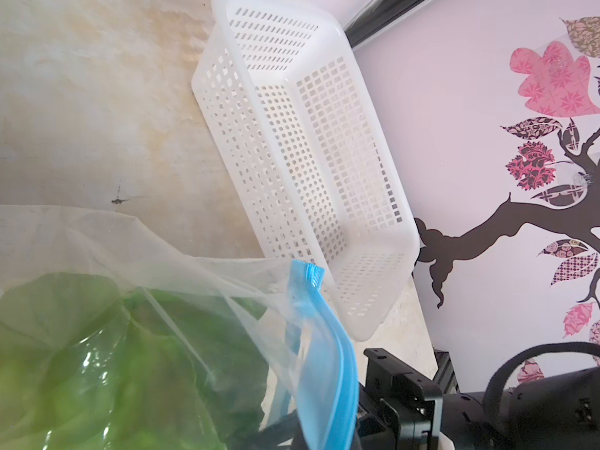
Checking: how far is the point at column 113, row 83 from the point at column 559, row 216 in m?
Approximately 0.730 m.
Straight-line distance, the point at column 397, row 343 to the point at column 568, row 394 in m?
0.462 m or so.
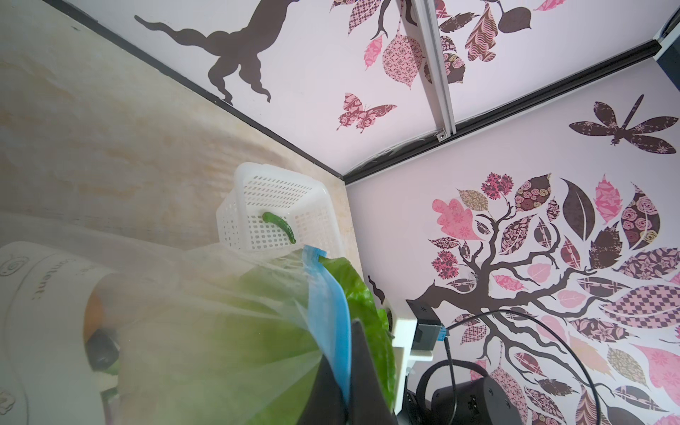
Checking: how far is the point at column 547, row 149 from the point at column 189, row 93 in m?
Approximately 0.931 m.
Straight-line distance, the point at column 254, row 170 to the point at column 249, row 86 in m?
0.251 m or so.
